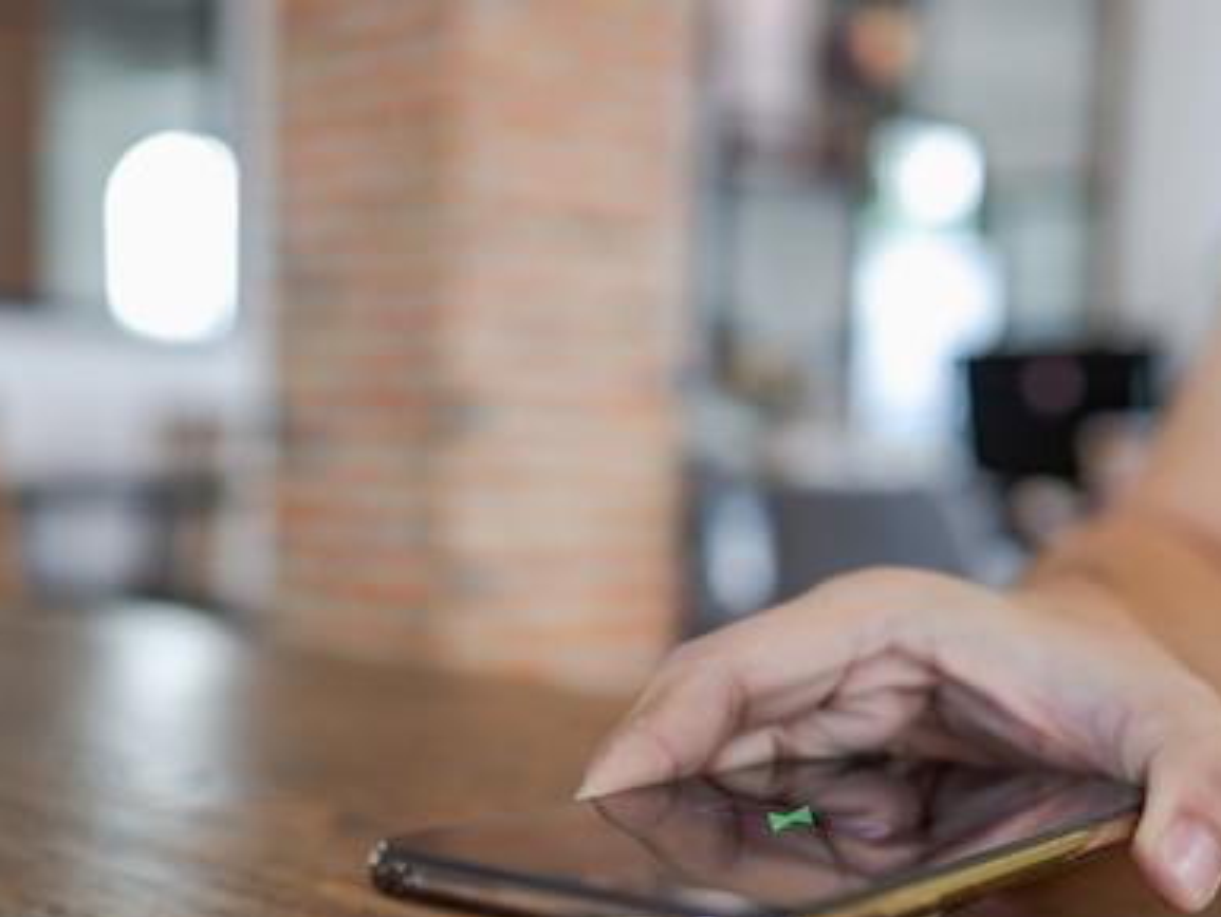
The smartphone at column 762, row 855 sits 502 mm from the camera.
